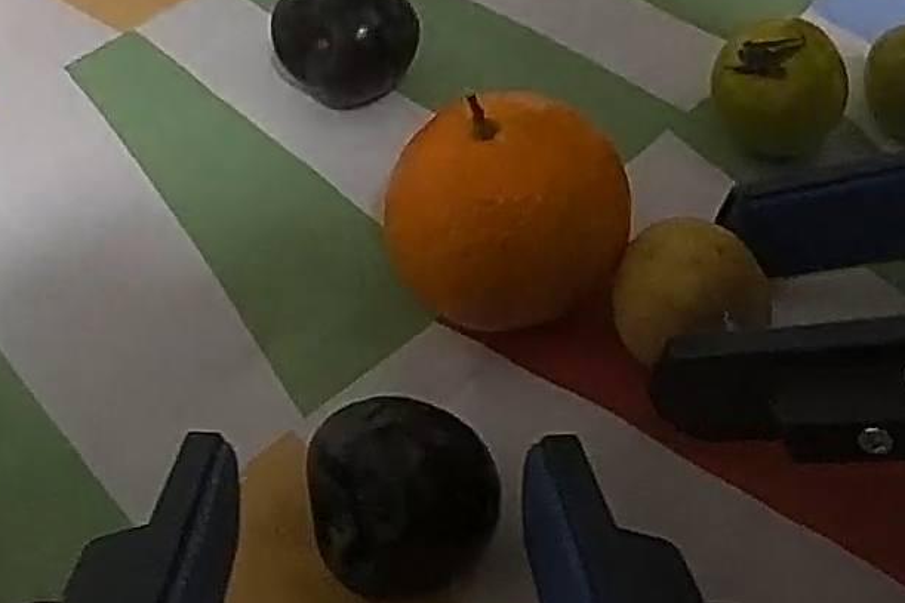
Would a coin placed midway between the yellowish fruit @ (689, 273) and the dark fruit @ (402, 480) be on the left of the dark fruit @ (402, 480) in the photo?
No
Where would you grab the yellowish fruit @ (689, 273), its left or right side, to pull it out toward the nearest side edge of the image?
Right
